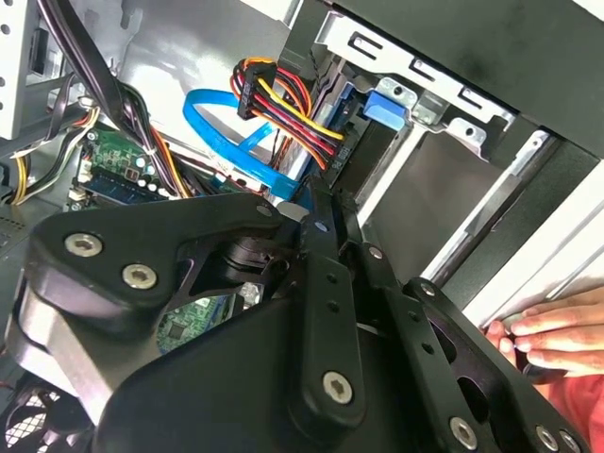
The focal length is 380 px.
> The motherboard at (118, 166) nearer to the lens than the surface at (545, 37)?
no
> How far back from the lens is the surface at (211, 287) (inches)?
4.4in
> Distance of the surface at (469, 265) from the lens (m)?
0.171m
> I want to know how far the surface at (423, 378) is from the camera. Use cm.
7.6cm
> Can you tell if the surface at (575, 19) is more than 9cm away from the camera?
yes
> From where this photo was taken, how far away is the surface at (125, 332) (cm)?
7.0cm
